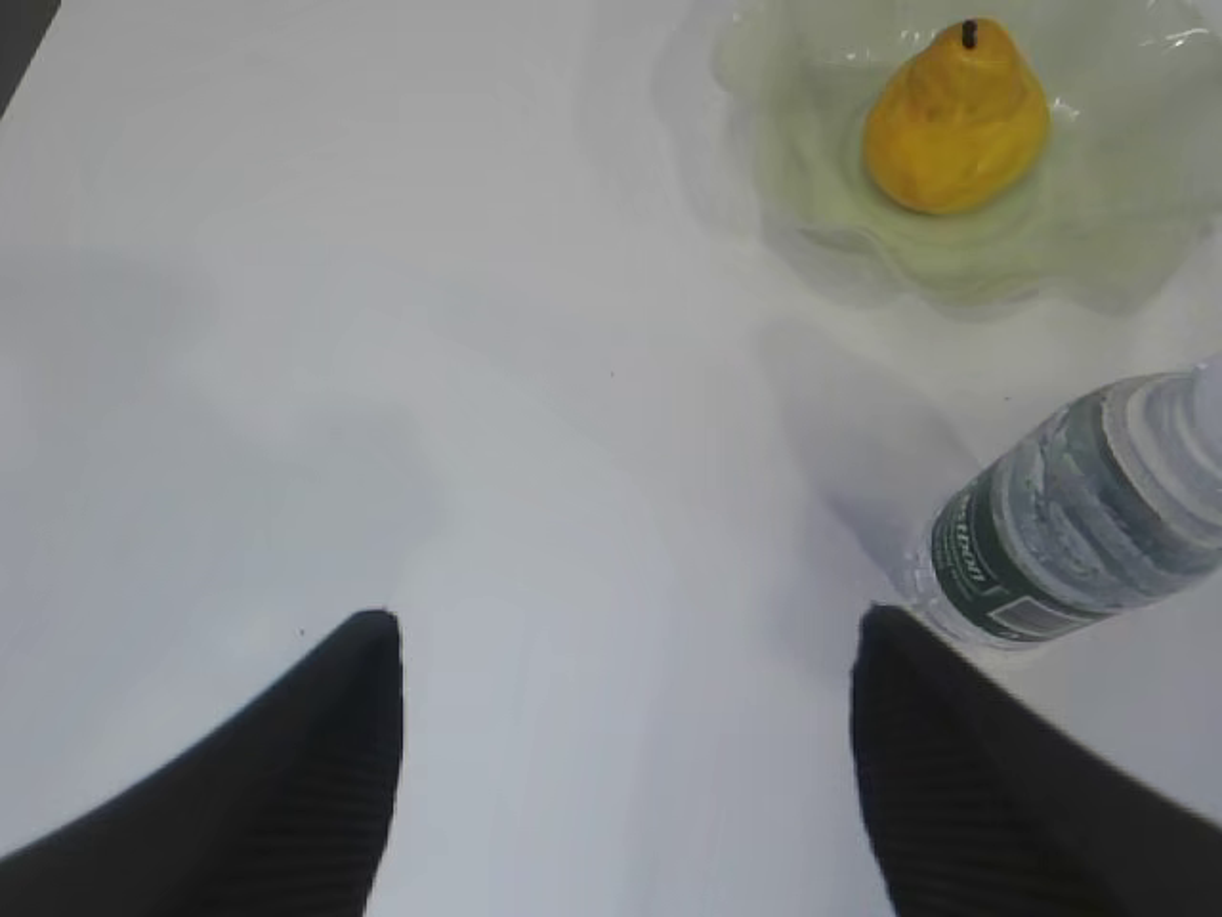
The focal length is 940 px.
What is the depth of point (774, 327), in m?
0.406
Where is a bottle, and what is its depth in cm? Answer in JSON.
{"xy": [1093, 520], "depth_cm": 24.9}
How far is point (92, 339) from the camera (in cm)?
40.1
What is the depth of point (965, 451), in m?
0.384
